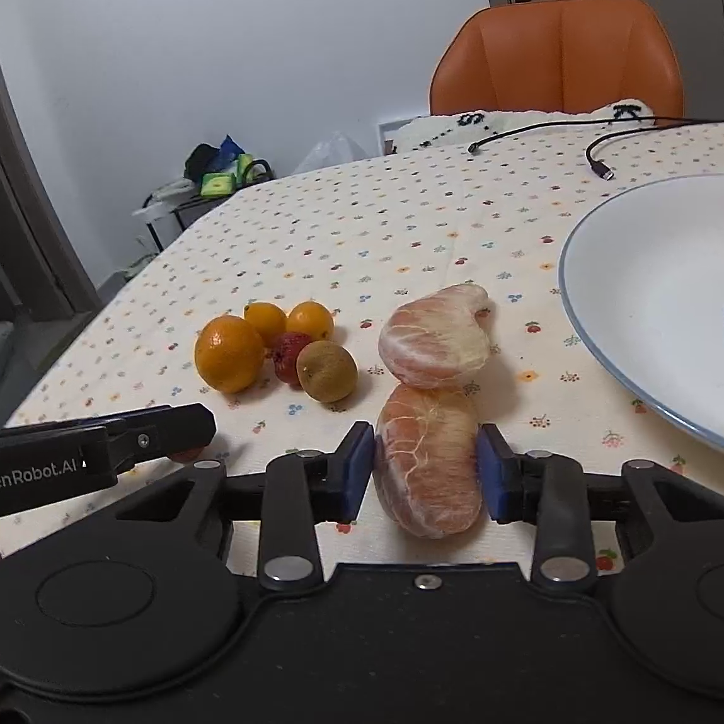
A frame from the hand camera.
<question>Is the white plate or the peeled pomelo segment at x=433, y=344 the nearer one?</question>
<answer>peeled pomelo segment</answer>
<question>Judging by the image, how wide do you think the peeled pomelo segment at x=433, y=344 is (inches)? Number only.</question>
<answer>1.4</answer>
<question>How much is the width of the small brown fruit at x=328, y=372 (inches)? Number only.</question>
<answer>1.0</answer>
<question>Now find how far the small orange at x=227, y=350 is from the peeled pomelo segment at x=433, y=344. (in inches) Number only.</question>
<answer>4.6</answer>
